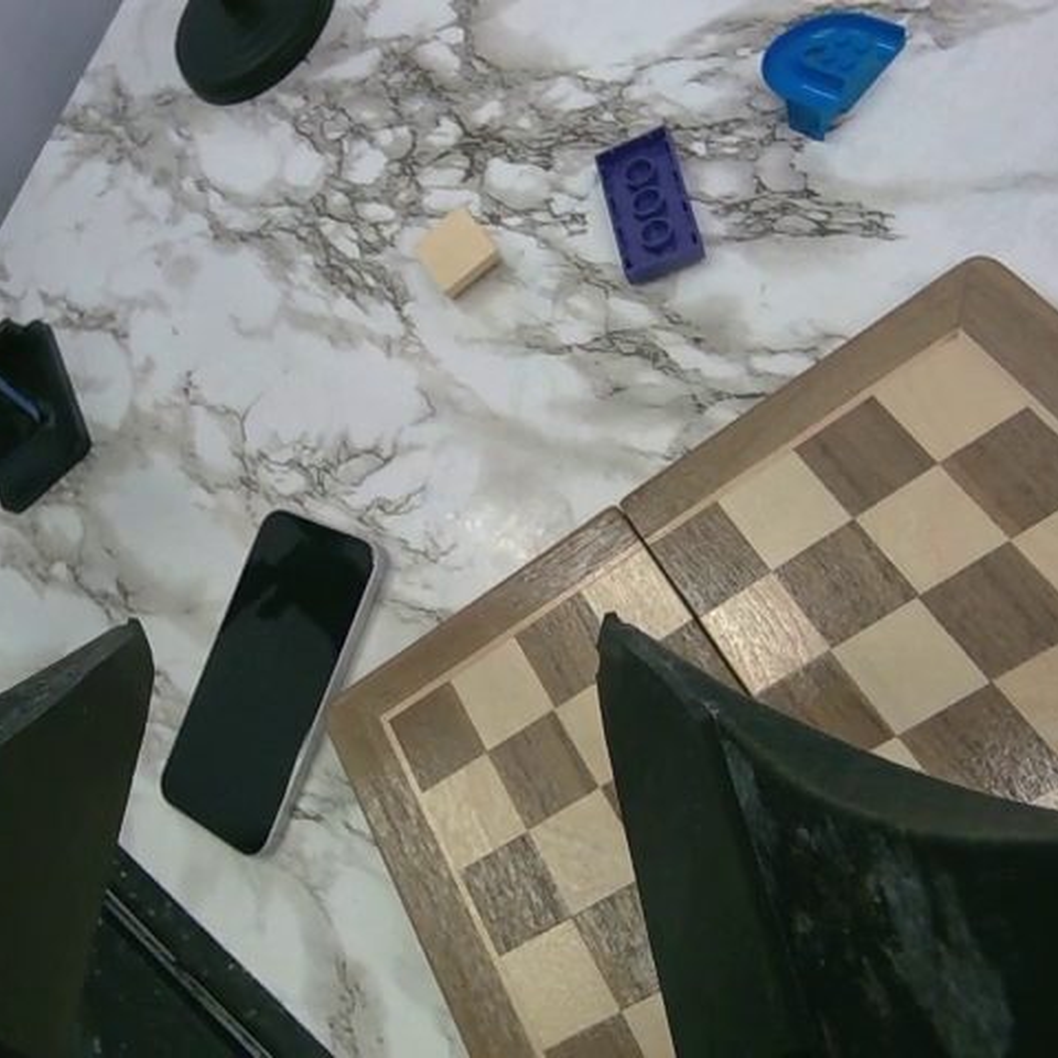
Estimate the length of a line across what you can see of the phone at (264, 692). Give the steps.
Actual span ≈ 14.3 cm
Endpoints: (211, 830), (329, 528)
Span in the image = √((329 - 211)² + (830 - 528)²) = 324 px
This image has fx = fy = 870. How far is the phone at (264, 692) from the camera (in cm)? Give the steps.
Distance = focal length × actual span / span in the image = 870 × 14.3 / 324 = 38.4 cm
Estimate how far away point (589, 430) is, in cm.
35.5
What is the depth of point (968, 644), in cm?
25.2
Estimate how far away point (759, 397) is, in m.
0.33
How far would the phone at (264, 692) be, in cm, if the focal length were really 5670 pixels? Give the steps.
Distance = focal length × actual span / span in the image = 5670 × 14.3 / 324 = 250.2 cm
